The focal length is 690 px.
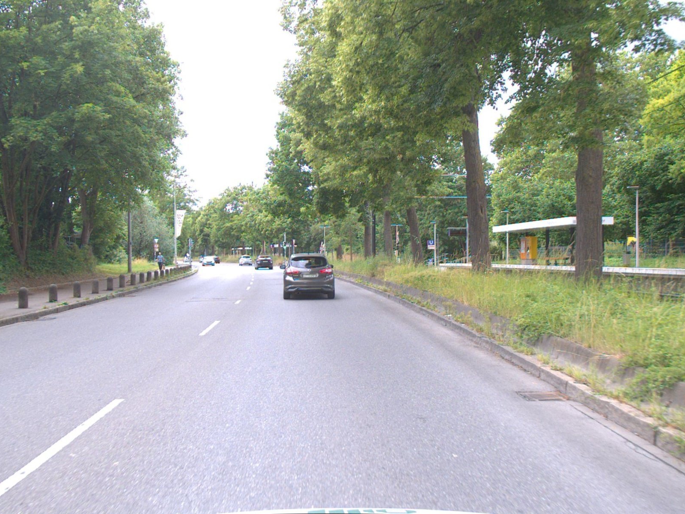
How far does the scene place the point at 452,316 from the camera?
50.9 ft

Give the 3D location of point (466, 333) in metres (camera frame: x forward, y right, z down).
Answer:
(13.31, 2.37, 1.40)

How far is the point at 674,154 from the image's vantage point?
137ft

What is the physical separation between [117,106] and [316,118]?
1006 centimetres

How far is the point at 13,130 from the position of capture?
2816cm

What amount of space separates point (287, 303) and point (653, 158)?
2957cm

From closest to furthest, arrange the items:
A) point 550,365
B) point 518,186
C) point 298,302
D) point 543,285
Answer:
1. point 550,365
2. point 543,285
3. point 298,302
4. point 518,186

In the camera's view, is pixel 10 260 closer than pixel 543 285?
No

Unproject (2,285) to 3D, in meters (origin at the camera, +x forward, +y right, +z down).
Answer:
(24.83, -12.36, 0.99)

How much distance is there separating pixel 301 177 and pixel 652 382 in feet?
171

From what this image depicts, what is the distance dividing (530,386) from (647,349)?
1478 mm

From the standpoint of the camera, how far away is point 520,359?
9949 mm

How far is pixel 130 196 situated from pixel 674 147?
109 ft

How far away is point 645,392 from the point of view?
6.88 metres

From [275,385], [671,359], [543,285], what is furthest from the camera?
[543,285]

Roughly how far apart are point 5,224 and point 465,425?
25.3m

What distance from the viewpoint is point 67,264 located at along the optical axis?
120ft

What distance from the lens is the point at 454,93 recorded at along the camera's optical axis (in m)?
13.3

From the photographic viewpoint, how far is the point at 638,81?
1105cm

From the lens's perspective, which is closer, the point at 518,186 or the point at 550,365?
the point at 550,365

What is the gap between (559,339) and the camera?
9.58 meters

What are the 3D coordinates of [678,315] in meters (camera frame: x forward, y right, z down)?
(9.07, 4.35, 0.72)

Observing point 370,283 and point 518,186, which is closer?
point 370,283
